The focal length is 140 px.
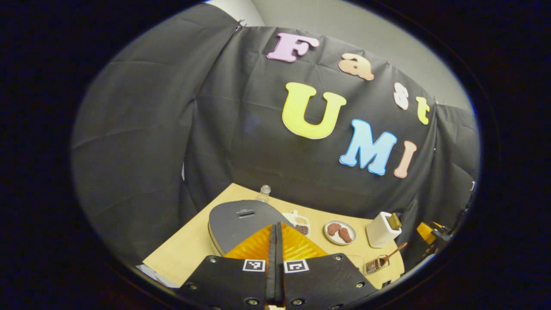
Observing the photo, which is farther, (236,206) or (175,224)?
(175,224)

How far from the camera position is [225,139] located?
2.696 feet

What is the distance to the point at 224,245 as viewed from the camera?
245 mm

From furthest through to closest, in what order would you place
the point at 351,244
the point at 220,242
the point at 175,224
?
the point at 175,224 > the point at 351,244 > the point at 220,242

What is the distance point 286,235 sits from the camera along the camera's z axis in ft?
0.359

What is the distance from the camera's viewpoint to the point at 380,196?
0.834 metres

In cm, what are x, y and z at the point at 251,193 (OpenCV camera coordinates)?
(-16.4, 26.1, 87.7)

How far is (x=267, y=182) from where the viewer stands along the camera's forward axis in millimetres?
890

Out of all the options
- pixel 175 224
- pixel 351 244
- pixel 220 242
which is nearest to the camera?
pixel 220 242

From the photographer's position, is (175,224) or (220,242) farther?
(175,224)

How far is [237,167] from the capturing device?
886 mm

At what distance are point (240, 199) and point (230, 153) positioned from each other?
13.27 inches

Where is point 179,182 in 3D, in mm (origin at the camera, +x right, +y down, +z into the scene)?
(-662, 186, 765)

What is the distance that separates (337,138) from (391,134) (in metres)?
0.439

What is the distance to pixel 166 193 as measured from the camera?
655 mm

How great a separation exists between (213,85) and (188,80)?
0.175 m

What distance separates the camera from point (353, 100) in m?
0.678

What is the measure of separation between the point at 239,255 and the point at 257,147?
773mm

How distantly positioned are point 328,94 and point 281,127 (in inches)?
14.52

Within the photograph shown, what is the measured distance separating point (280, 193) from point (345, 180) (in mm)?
447

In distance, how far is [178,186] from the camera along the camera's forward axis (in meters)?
0.759

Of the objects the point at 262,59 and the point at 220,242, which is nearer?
the point at 220,242

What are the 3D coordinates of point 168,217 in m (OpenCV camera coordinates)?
(-0.770, 0.473, 0.672)
